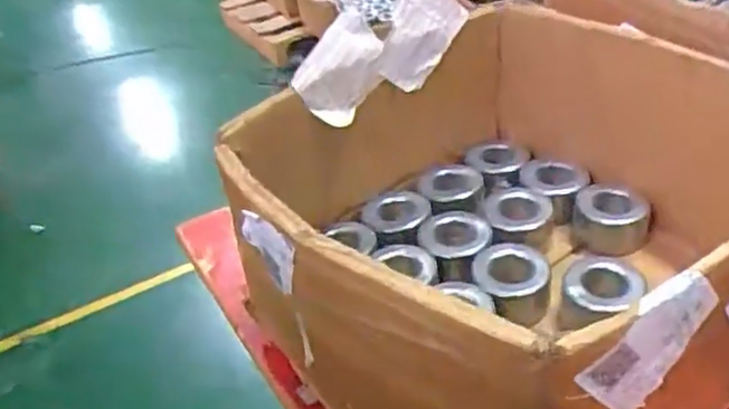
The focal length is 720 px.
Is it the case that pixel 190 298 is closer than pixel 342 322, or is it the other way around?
pixel 342 322

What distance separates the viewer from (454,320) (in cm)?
35.2

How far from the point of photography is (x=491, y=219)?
625mm

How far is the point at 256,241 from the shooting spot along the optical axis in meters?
0.482

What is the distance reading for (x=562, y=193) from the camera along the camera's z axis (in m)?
0.647

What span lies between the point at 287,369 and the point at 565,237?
271 mm

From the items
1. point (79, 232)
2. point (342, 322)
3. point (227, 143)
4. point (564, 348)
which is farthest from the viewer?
point (79, 232)

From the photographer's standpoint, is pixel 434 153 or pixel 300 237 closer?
pixel 300 237

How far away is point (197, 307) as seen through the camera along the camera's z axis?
1.896m

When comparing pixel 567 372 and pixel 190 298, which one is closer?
pixel 567 372

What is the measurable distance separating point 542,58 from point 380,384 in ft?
1.264

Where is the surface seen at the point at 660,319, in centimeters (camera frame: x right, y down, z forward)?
(14.2, 5.5, 34.1)

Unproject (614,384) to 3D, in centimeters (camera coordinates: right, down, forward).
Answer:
(12.2, 8.8, 34.7)

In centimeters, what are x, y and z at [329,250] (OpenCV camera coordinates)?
(-2.0, 2.6, 40.8)

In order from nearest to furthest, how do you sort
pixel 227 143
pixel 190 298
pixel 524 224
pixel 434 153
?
pixel 227 143
pixel 524 224
pixel 434 153
pixel 190 298

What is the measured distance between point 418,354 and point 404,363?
0.014m

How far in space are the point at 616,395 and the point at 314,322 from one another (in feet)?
0.609

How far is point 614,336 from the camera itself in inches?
12.94

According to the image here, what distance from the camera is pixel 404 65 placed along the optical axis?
62.6 centimetres

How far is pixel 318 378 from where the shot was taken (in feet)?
1.551

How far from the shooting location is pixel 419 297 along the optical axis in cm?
36.7

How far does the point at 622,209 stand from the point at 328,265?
0.326 metres

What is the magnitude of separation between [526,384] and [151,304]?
1.668 metres
